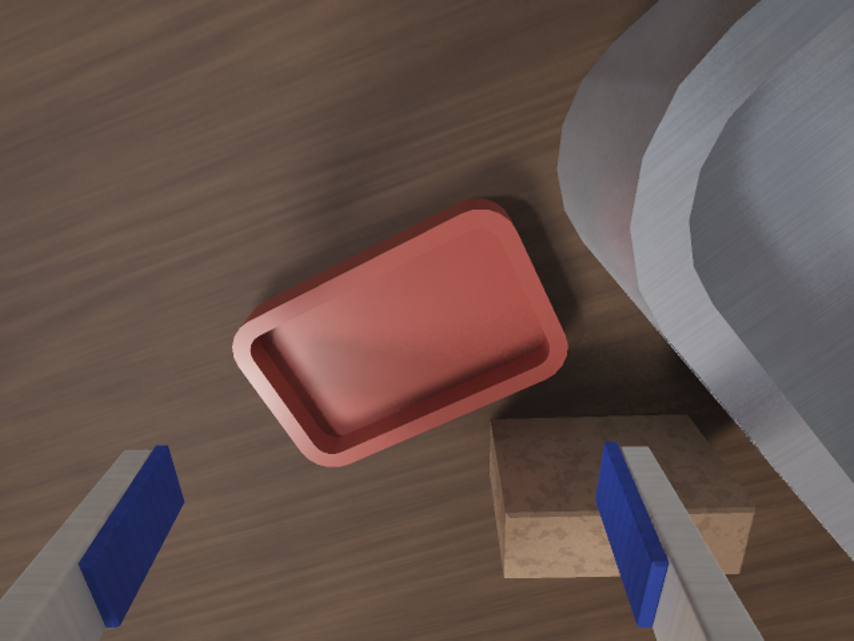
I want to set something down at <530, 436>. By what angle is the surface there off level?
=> 90 degrees
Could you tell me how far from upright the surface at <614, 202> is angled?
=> 0 degrees
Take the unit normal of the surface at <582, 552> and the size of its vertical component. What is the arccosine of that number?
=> 0 degrees
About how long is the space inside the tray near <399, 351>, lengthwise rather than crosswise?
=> 6.7 centimetres
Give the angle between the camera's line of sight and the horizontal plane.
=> 66 degrees
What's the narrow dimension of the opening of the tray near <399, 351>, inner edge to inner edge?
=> 3.9 centimetres
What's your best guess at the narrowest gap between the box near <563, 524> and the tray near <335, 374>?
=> 1.2 centimetres
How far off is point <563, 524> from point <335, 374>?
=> 6.8 centimetres
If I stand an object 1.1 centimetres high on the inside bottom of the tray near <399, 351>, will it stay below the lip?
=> no
